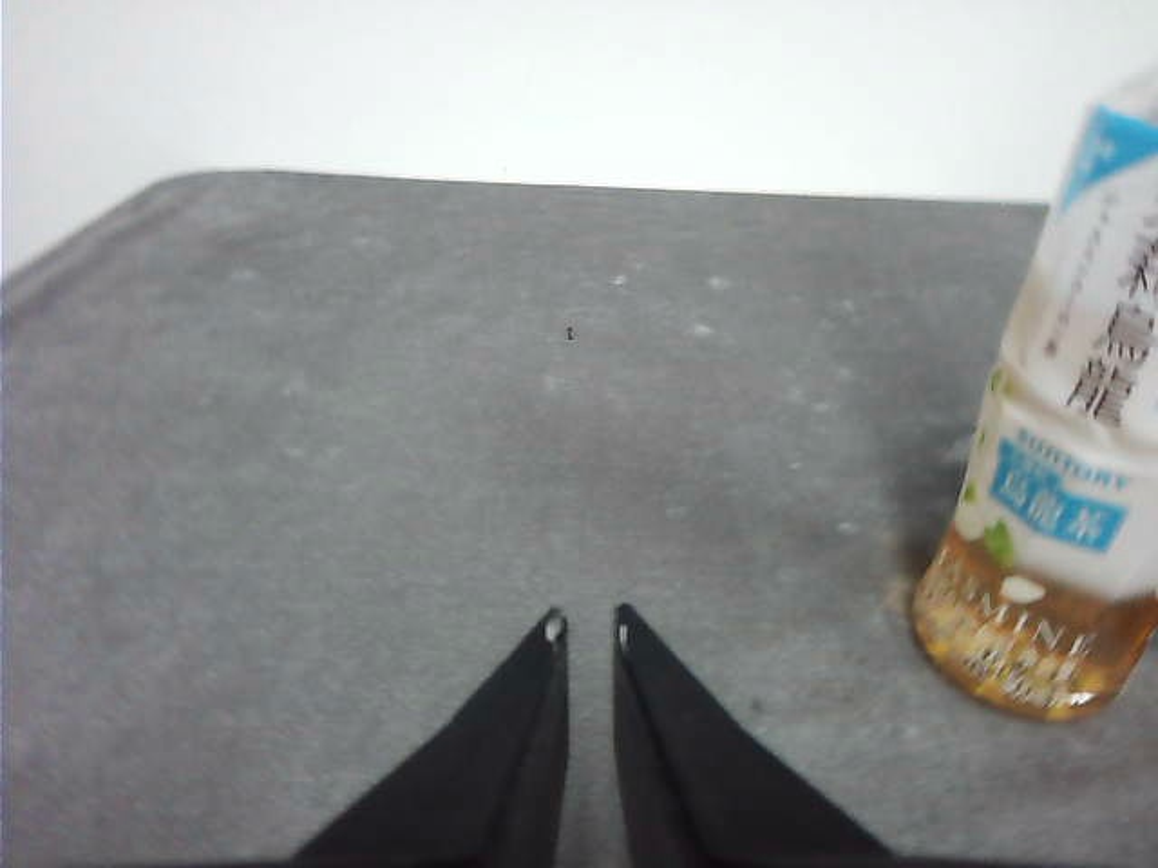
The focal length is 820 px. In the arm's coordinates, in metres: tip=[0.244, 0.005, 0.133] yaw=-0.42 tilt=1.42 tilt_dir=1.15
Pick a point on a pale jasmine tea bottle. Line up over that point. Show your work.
Pale jasmine tea bottle: at (1066, 436)
Where the gripper would land: below the image
Gap right in the image ≈ 0.117 m
Gap up in the image ≈ 0.085 m
Image right, in the arm's axes = (cos(yaw), sin(yaw)) = (cos(-0.42), sin(-0.42)) = (0.913, -0.408)
Image up, in the arm's axes = (-sin(yaw), cos(yaw)) = (0.408, 0.913)
Move = gap right × image right + gap up × image up = 0.117 × (0.913, -0.408) + 0.085 × (0.408, 0.913) = (0.142, 0.030) m
Goal = tip + move = (0.244, 0.005) + (0.142, 0.030) = (0.386, 0.035) m
Length of the move = √(0.142² + 0.030²) = 0.145 m
Lined up before the move (within 0.02 m)? 0.145 ≥ 0.02, so no
